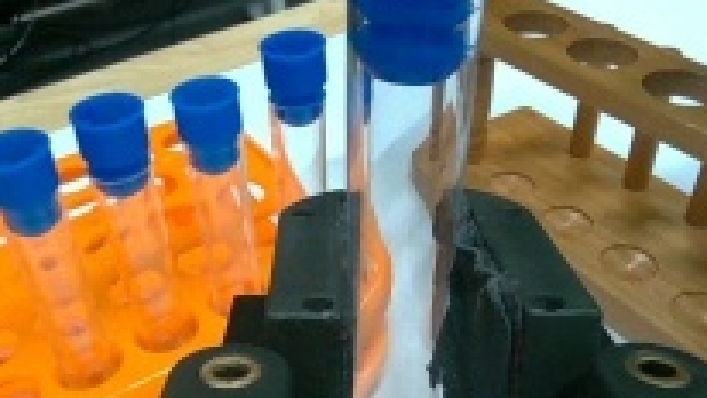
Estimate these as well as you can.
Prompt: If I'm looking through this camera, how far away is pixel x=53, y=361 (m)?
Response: Approx. 0.20 metres

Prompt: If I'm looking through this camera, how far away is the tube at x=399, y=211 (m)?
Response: Approx. 0.07 metres

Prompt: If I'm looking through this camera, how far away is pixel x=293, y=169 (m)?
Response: Approx. 0.20 metres

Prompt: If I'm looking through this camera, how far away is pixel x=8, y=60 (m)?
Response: Approx. 1.87 metres

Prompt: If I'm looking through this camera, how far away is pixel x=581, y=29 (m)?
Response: Approx. 0.26 metres

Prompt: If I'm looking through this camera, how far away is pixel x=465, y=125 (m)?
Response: Approx. 0.07 metres

